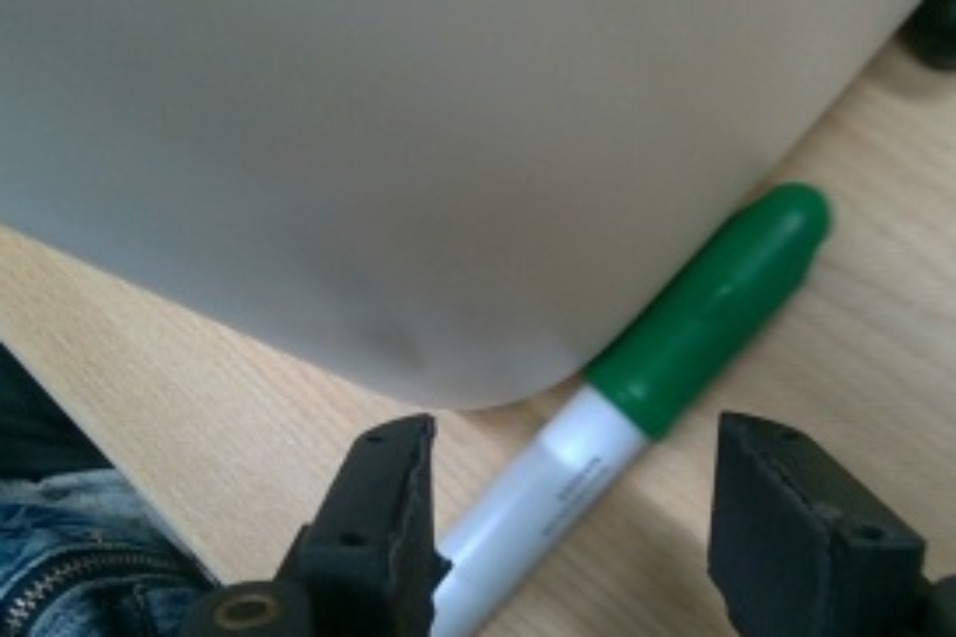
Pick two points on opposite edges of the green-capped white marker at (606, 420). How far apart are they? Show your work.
Real size ≈ 1.3 cm
Endpoints: (580, 396), (638, 451)
Apparent size = √((638 − 580)² + (451 − 396)²) = 80 px
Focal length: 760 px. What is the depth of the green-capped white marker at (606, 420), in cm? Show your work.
Depth = focal length × real size / apparent size = 760 × 1.3 / 80 = 12.3 cm
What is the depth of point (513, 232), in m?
0.09
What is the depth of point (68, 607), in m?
0.17
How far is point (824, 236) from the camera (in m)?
0.12
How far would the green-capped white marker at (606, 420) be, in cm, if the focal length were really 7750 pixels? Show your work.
Depth = focal length × real size / apparent size = 7750 × 1.3 / 80 = 125.9 cm
